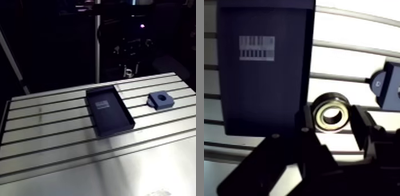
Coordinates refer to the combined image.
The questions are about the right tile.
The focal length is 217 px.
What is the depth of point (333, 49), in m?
0.311
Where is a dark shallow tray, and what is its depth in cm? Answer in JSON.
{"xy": [265, 63], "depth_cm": 30.9}
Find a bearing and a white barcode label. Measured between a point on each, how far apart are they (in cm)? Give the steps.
Bearing: pixel (332, 113), depth ≈ 17.8 cm
White barcode label: pixel (257, 48), depth ≈ 29.8 cm
Gap in the image plane ≈ 11.6 cm
Depth gap = 29.8 − 17.8 = 12.0 cm
Total distance = √(gap in the image plane² + depth gap²) = √(11.6² + 12.0²) = 16.7 cm
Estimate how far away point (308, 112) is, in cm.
16.2
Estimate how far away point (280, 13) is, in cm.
28.0
